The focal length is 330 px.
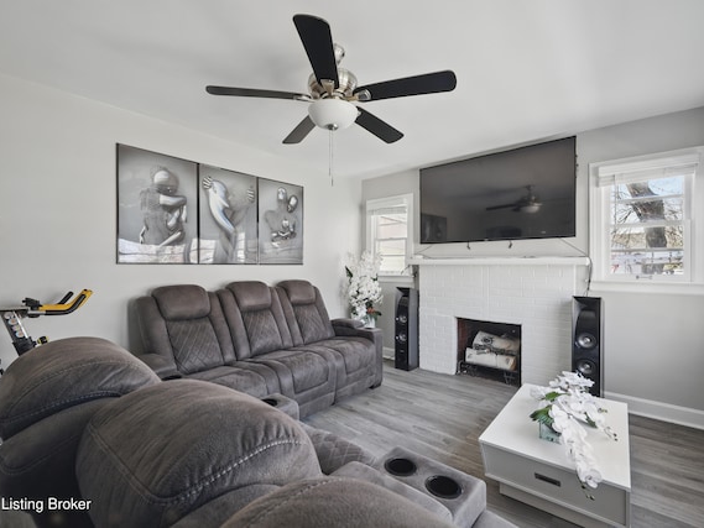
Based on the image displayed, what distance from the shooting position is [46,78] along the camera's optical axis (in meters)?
2.29

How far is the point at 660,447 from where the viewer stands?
2.46 m

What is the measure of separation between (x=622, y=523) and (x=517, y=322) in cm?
215

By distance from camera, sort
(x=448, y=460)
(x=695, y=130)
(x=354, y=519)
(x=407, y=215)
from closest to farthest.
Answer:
1. (x=354, y=519)
2. (x=448, y=460)
3. (x=695, y=130)
4. (x=407, y=215)

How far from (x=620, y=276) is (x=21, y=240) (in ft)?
16.0

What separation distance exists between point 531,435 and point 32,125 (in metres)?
3.86

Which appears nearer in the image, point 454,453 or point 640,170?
point 454,453

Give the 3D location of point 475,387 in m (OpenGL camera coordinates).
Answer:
(1.33, -1.33, -3.60)

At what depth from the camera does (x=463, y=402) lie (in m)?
3.22

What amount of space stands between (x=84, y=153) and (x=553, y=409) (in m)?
3.61

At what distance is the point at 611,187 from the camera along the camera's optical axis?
317 cm

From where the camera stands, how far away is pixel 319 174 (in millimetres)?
4530

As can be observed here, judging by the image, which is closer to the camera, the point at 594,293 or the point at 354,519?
the point at 354,519

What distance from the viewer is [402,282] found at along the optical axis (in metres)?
4.71

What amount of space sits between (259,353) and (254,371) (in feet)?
2.02

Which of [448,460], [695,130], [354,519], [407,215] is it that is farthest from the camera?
[407,215]

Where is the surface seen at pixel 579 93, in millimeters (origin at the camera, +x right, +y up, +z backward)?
(1723, 1293, -2550)

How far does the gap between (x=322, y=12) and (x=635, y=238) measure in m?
3.22

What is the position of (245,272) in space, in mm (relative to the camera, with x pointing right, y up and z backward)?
(-1166, -95, -3637)

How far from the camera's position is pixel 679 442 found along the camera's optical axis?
8.32 feet

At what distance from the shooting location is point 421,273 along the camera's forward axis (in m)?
4.38

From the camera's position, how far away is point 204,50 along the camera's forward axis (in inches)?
79.4

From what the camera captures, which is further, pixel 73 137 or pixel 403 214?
pixel 403 214
